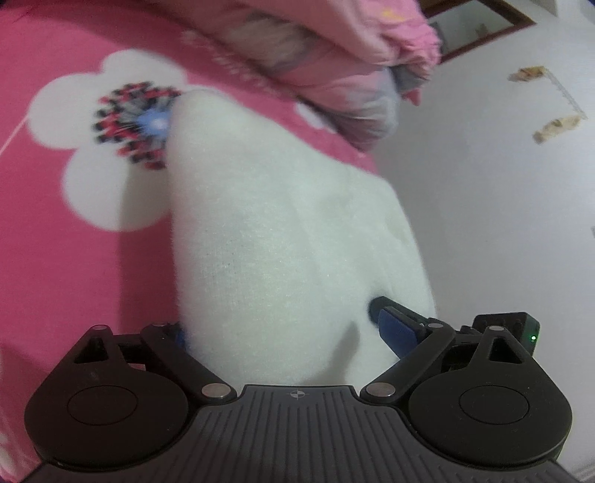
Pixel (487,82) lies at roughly 120.8 cm from the camera.
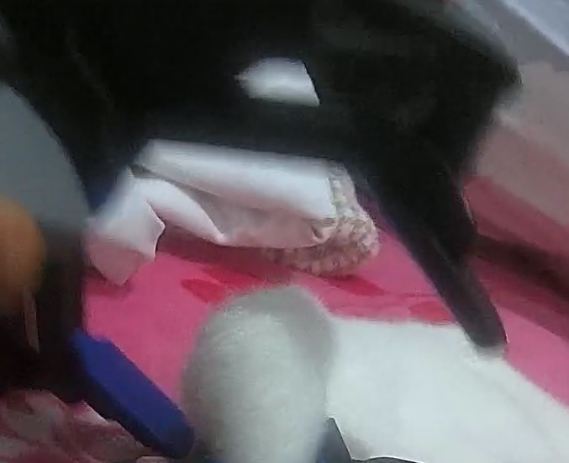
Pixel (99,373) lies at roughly 17.1 cm from the camera.
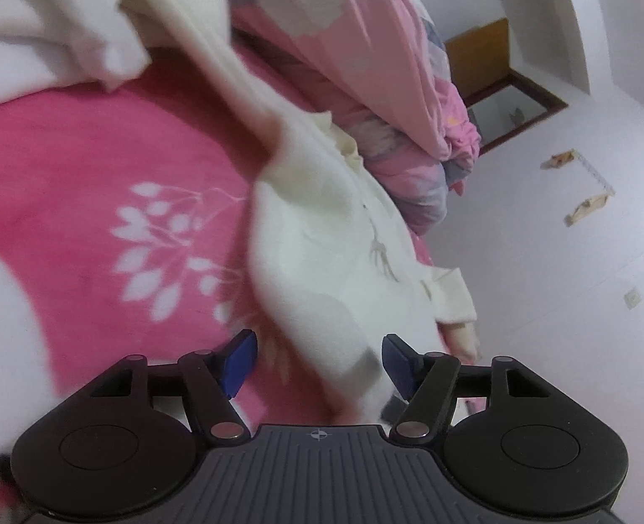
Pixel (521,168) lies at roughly 167.5 cm from the camera.
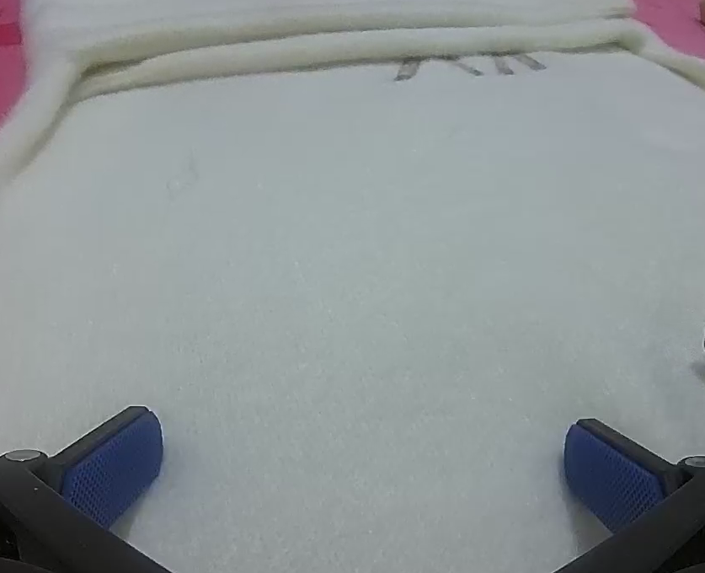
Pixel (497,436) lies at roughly 15.3 cm from the camera.
